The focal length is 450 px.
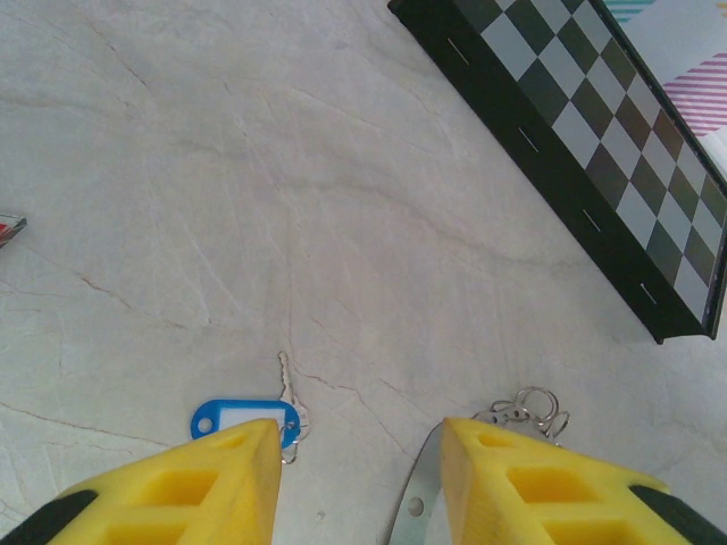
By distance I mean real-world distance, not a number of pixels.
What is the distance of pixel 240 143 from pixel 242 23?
7.7 centimetres

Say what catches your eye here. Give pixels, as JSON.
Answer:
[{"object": "blue key", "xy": [244, 418]}]

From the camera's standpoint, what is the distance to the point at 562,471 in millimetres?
70

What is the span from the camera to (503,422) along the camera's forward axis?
278 millimetres

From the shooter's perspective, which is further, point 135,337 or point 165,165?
point 165,165

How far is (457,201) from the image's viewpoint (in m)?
0.303

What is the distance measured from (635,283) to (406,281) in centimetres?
21.3

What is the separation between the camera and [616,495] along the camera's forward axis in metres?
0.061

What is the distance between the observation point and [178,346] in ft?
0.647

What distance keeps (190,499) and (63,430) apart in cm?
13.1

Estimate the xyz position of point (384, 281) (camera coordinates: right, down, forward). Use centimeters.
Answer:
(1.6, 0.4, 25.9)

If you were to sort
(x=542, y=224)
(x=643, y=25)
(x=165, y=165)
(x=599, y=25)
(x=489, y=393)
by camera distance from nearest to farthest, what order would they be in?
(x=165, y=165) → (x=489, y=393) → (x=542, y=224) → (x=599, y=25) → (x=643, y=25)

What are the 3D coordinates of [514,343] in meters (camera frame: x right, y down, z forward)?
(0.105, 0.047, 0.298)

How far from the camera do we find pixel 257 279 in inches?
8.73

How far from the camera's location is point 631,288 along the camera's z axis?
1.184 feet

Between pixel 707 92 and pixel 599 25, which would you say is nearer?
pixel 599 25

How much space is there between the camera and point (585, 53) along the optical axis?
0.355 meters
